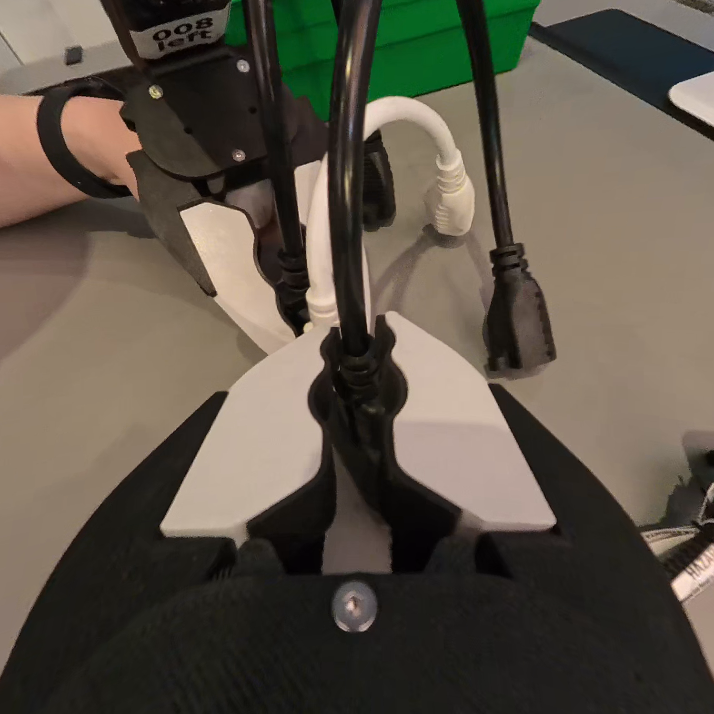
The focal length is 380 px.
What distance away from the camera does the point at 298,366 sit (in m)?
0.103

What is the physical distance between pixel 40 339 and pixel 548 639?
30.9cm

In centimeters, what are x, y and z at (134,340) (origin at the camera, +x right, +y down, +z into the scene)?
(-14.0, -1.1, 24.3)

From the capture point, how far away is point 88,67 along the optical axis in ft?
1.480

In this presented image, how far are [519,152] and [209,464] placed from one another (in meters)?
0.336

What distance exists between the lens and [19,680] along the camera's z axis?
0.049 metres

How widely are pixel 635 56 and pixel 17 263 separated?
58.1cm

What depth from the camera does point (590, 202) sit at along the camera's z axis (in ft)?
0.881

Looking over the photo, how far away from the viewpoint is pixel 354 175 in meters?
0.093

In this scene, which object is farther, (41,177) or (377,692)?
(41,177)

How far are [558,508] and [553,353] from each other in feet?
0.448

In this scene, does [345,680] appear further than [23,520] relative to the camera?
No

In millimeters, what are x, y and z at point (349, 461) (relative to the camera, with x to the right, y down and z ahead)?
(-3, 52, 193)

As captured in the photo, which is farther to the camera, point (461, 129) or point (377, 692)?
point (461, 129)

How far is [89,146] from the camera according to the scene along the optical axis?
227mm

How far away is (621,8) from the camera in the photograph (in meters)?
0.415

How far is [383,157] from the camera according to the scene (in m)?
0.246

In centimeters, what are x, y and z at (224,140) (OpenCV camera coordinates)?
(-5.9, -9.7, 16.9)

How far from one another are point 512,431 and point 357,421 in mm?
70

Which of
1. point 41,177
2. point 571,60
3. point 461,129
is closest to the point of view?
point 41,177

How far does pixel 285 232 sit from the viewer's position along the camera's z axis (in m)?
0.145

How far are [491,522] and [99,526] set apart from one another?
6.6 centimetres

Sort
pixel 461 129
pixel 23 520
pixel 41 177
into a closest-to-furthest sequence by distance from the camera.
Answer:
pixel 23 520 → pixel 41 177 → pixel 461 129
